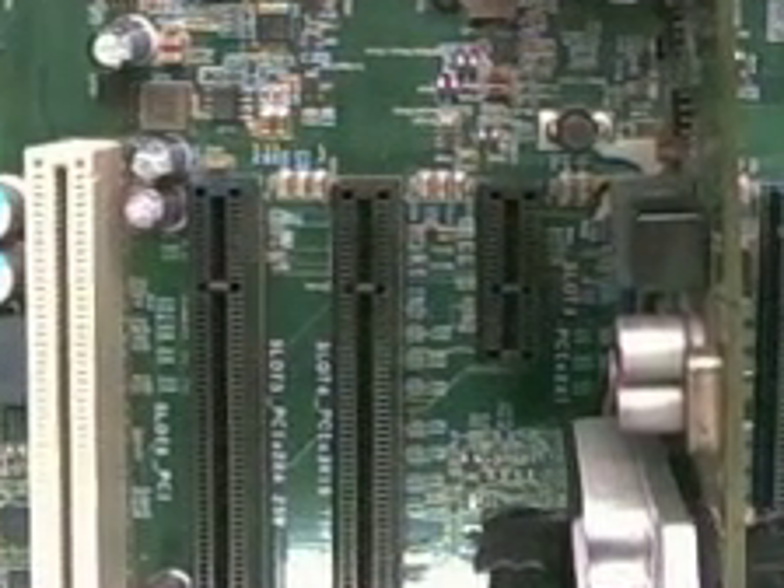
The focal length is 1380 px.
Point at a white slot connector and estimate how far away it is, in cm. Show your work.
Location: (75, 183)
Opposite edges: (29, 446), (127, 446)
Size in pixels = 127 - 29 = 98 px
Real size ~ 1.3 cm
Distance = focal length * real size / size in pixels = 1380 * 1.3 / 98 = 18.3 cm
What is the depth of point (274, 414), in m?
0.202
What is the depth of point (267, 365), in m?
0.201
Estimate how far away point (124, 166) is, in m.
0.196
